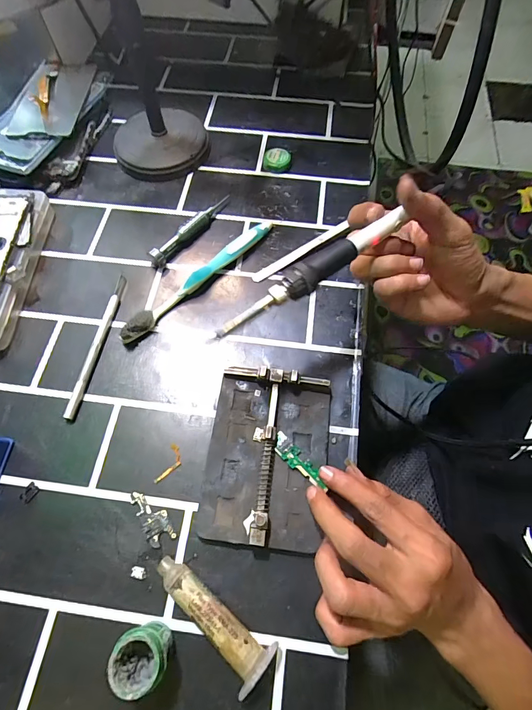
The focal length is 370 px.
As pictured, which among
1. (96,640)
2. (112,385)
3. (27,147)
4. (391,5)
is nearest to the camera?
(96,640)

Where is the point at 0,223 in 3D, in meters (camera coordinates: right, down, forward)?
(-0.247, -0.122, 0.340)

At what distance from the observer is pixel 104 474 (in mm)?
277

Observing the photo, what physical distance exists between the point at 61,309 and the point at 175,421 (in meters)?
0.16

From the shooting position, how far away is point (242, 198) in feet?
1.30

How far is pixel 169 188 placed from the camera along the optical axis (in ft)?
1.33

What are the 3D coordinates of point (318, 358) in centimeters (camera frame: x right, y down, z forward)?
(4.6, 0.3, 31.9)

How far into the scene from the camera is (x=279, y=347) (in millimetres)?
323

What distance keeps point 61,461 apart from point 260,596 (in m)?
0.18

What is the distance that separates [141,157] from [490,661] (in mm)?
533

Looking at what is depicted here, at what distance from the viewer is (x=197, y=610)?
0.22 metres

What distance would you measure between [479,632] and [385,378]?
0.35 m

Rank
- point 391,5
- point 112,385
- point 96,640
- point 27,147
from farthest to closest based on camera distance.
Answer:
point 391,5 → point 27,147 → point 112,385 → point 96,640

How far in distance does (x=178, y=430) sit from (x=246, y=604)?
0.13m

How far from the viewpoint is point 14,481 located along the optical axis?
0.901 ft

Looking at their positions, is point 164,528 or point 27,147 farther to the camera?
point 27,147

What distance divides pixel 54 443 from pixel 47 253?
19.6 cm

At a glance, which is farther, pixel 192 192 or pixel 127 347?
pixel 192 192

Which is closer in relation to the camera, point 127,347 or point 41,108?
point 127,347

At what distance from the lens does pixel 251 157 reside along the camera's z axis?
41.5cm

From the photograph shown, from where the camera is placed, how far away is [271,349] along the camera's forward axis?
32.1 centimetres

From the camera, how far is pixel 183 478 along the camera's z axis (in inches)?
10.79

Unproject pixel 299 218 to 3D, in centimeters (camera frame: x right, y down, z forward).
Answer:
(3.5, -14.5, 38.7)
